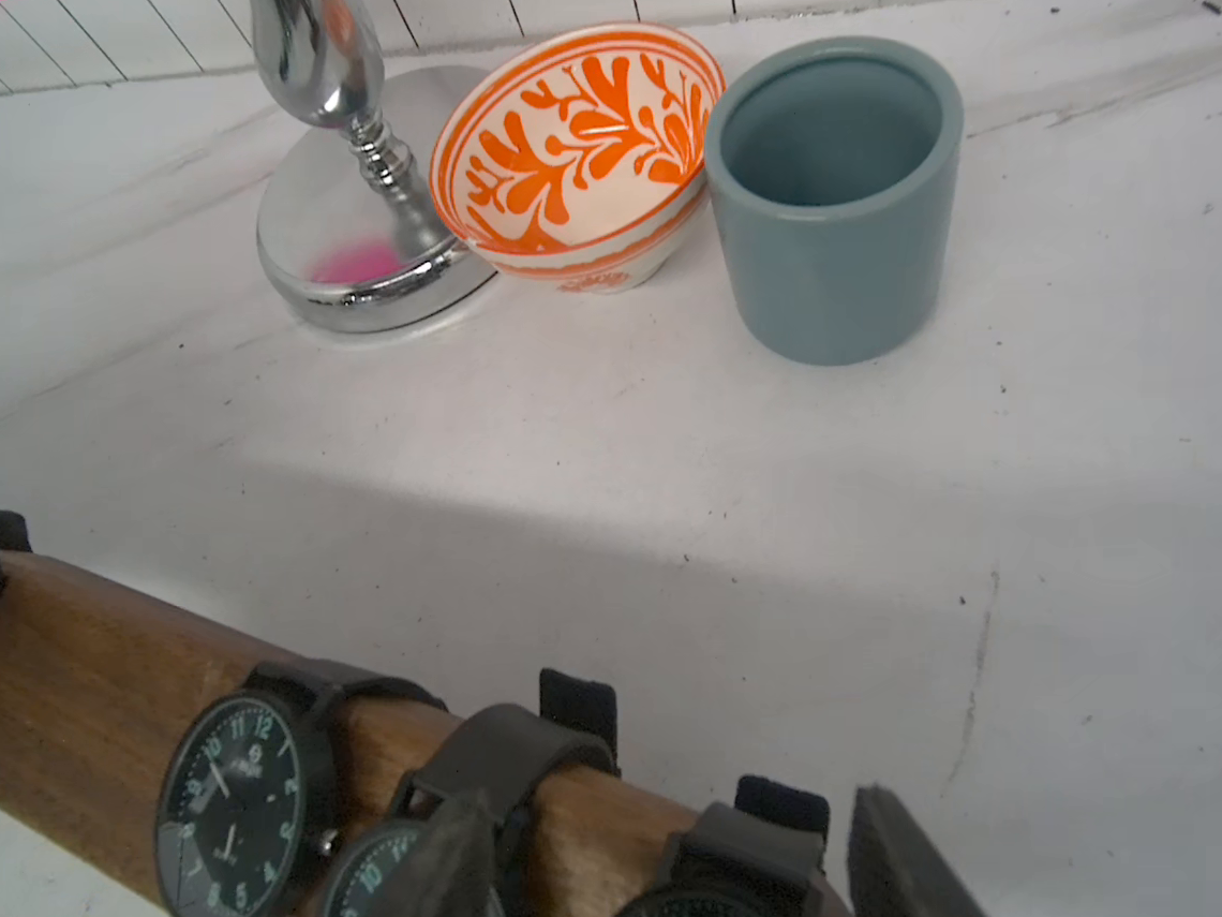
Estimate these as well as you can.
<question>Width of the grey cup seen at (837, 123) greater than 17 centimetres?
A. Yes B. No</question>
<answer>B</answer>
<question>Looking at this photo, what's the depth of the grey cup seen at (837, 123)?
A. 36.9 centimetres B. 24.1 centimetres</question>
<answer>B</answer>
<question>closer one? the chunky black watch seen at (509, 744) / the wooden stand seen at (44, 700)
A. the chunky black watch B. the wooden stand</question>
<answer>A</answer>
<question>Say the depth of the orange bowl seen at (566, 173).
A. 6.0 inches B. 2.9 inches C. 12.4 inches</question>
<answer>C</answer>
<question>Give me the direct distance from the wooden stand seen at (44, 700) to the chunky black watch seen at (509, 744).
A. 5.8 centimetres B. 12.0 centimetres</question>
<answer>B</answer>
